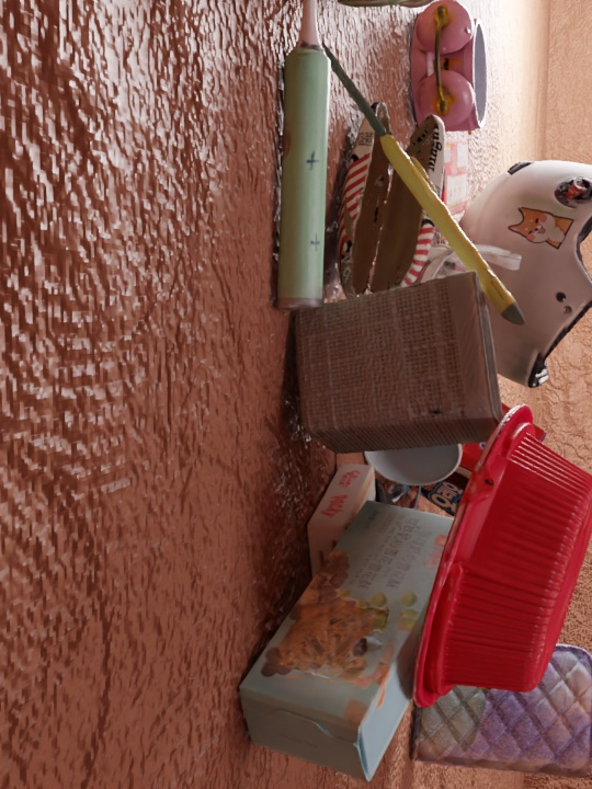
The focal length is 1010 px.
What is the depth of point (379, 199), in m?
0.676
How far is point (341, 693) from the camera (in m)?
0.574
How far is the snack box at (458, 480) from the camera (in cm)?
90.9
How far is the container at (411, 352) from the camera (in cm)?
61.8
